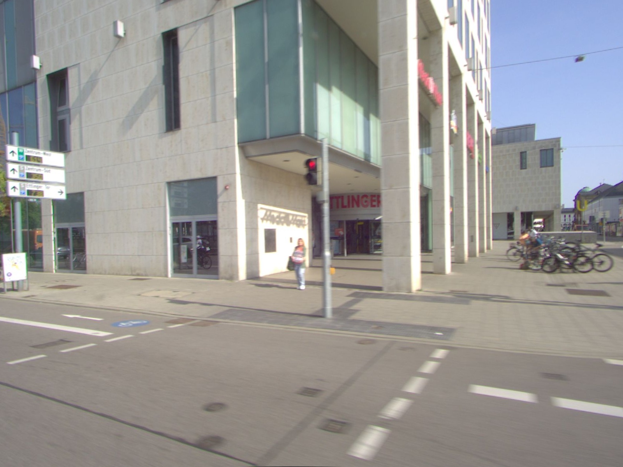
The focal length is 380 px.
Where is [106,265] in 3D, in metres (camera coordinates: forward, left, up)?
(16.02, 8.88, -1.34)

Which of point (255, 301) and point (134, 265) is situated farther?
point (134, 265)

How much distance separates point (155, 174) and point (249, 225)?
175 inches

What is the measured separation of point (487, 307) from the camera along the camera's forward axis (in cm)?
876

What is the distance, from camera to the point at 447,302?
939 centimetres

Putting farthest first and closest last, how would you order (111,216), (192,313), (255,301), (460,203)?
1. (460,203)
2. (111,216)
3. (255,301)
4. (192,313)

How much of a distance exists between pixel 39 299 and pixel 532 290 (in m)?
14.5

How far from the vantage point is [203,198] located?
13.9 metres

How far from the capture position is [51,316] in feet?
28.0

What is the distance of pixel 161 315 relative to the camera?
8.68m

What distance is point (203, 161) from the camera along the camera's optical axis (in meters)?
13.7

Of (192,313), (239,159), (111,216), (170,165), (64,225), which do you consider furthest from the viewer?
(64,225)

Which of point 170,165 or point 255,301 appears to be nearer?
point 255,301

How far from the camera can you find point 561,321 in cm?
742

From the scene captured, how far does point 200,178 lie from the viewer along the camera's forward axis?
1378 cm

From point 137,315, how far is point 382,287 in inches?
258

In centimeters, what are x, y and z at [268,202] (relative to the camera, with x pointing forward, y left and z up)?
(1506, 171, 117)

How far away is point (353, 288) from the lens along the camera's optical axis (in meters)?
11.7

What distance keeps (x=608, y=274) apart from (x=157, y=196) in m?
17.1

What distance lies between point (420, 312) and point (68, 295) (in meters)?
10.5

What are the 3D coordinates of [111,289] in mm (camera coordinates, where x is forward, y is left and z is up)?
(12325, 6658, -1797)

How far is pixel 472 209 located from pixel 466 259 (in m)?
5.25

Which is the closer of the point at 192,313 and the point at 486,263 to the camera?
the point at 192,313
